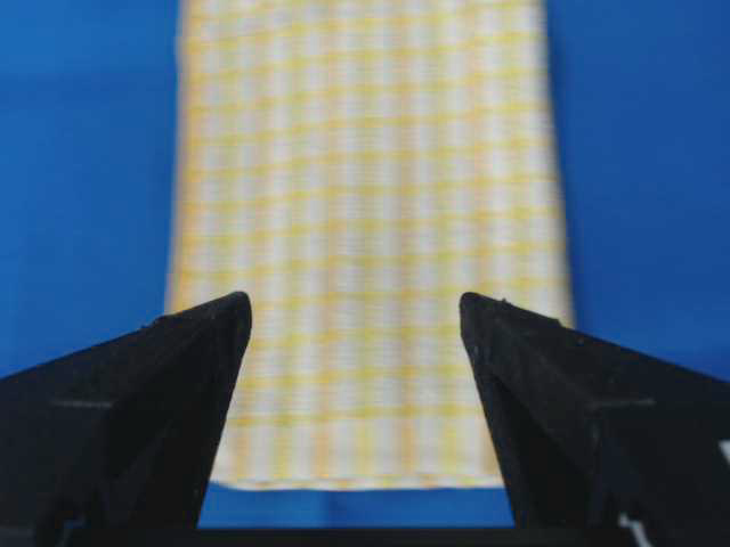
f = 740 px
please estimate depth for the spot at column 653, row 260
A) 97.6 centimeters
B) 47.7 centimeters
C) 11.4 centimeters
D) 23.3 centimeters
D)
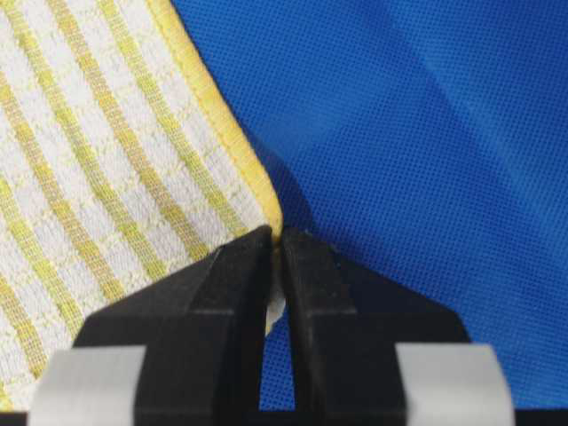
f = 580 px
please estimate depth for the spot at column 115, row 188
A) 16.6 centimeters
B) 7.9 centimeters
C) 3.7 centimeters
A)
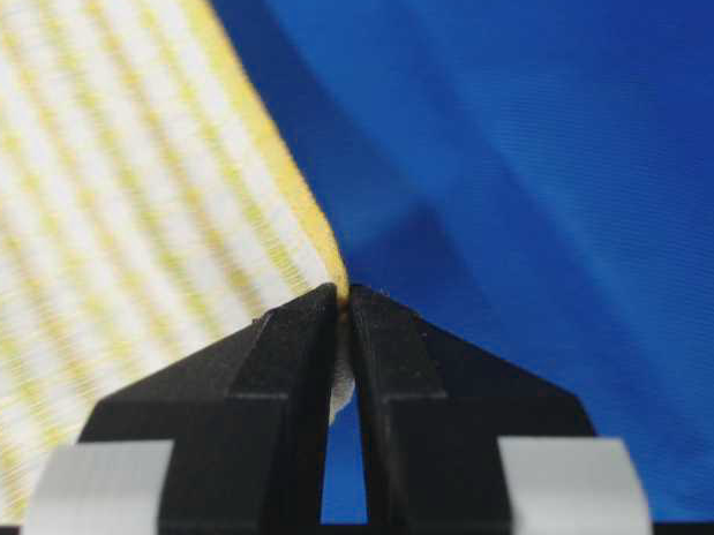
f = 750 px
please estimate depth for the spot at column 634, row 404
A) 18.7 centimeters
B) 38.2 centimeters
A)
